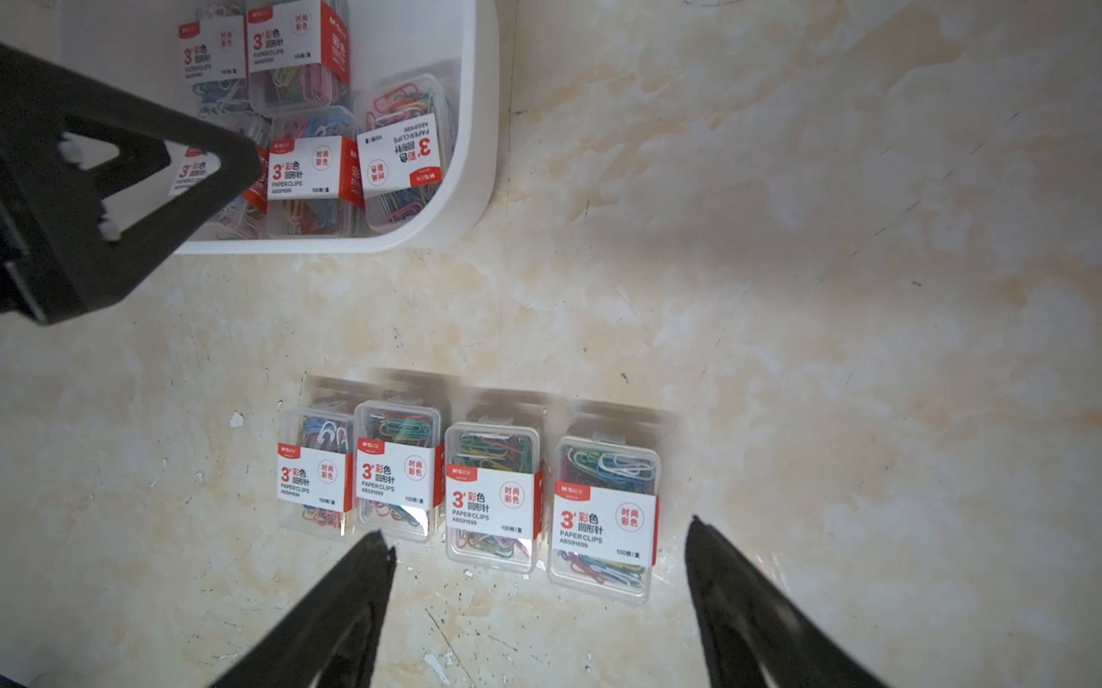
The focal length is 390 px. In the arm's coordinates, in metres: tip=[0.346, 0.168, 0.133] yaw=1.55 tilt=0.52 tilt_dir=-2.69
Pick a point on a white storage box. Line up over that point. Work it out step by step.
White storage box: at (411, 36)
Where the gripper would land: (593, 445)
Offset right in the picture ≈ -0.114 m
Offset up in the picture ≈ 0.220 m
Picture right, in the arm's axes = (cos(yaw), sin(yaw)) = (cos(1.55), sin(1.55)) = (0.021, 1.000)
Picture up, in the arm's axes = (-sin(yaw), cos(yaw)) = (-1.000, 0.021)
Move = offset right × picture right + offset up × picture up = -0.114 × (0.021, 1.000) + 0.220 × (-1.000, 0.021) = (-0.222, -0.109) m
Goal = tip + move = (0.346, 0.168) + (-0.222, -0.109) = (0.124, 0.059) m
Distance to move = √((-0.222)² + (-0.109)²) = 0.247 m
Already lined up (within 0.02 m)? 0.247 ≥ 0.02, so no
